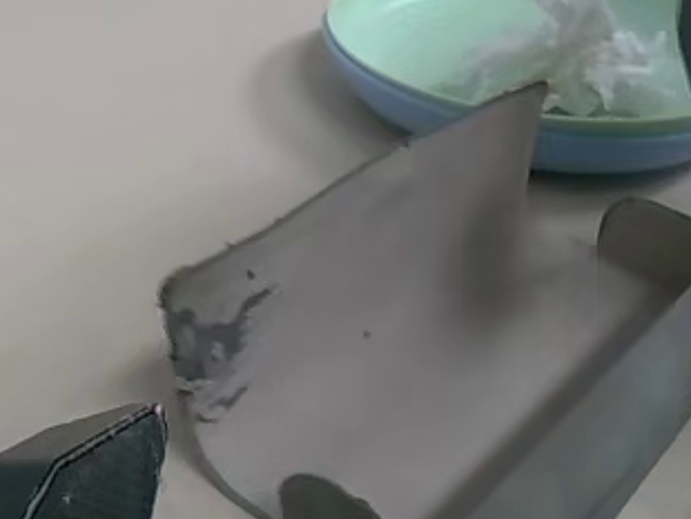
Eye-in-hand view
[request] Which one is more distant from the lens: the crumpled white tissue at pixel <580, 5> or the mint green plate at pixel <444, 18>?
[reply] the mint green plate
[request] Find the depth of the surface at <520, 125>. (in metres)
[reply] 0.260 metres
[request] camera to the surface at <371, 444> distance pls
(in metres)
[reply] 0.209 metres
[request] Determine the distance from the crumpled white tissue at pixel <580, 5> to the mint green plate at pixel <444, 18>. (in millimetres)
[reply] 108 millimetres
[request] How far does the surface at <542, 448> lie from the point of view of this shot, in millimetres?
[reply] 195 millimetres
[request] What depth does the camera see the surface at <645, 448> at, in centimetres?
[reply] 20.2 centimetres
